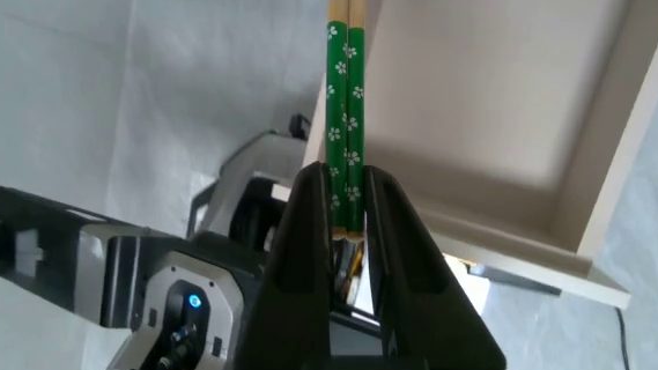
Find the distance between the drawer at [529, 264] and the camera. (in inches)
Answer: 16.1 in
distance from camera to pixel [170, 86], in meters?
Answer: 1.181 m
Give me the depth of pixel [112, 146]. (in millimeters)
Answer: 1291 mm
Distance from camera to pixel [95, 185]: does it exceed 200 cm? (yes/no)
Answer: No
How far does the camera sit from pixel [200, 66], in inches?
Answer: 44.8 in
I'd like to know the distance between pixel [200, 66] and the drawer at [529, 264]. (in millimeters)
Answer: 1043 mm
